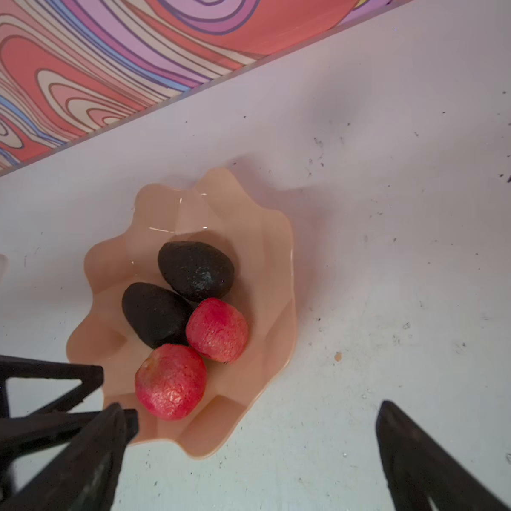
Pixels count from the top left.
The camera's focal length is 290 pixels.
If the red apple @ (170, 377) were removed, would the number of items to the right of the gripper, from the camera's view, go down?

no

If the red apple were moved farther out on its current side of the gripper, which way would it go in the image, right or left?

left

